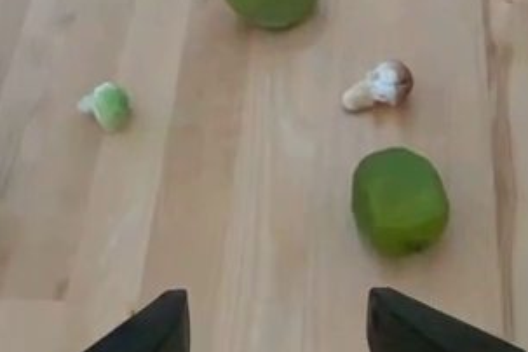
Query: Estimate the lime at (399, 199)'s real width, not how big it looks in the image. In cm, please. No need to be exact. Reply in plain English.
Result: 4 centimeters wide.
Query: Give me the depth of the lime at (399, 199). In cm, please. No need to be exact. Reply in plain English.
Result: Around 26 centimeters.
